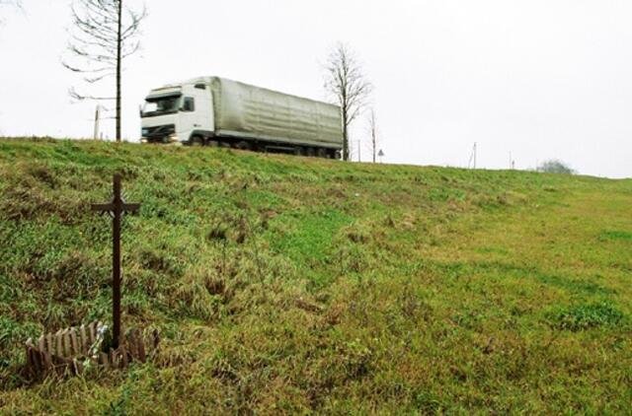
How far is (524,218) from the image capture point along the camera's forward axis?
16234 mm

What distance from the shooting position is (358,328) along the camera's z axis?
18.2ft

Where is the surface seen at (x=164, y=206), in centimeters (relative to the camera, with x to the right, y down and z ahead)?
(-303, -3, 909)

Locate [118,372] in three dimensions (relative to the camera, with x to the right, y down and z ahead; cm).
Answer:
(-178, 148, 410)

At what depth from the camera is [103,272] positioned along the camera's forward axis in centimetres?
579

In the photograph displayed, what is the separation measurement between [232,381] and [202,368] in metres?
0.31

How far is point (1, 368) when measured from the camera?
397 centimetres

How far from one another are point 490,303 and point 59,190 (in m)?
7.81

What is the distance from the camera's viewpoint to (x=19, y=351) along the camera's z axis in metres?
4.16

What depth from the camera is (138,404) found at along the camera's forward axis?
367cm

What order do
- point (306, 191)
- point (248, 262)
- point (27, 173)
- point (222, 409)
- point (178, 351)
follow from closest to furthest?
point (222, 409), point (178, 351), point (248, 262), point (27, 173), point (306, 191)

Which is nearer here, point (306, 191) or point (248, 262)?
point (248, 262)

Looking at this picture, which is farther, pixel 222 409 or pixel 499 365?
pixel 499 365

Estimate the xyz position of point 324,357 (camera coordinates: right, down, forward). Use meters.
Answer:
(0.09, 1.58, 4.82)

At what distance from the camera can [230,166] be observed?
1569 cm

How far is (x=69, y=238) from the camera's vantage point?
261 inches

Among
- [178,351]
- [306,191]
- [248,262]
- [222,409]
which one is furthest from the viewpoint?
[306,191]

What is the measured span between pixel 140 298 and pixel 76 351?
1.48 metres

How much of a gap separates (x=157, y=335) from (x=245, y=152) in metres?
14.9

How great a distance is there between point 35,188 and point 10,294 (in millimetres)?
3671

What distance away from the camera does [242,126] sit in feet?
74.5

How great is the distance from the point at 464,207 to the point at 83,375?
1520 centimetres

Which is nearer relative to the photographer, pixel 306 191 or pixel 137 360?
pixel 137 360
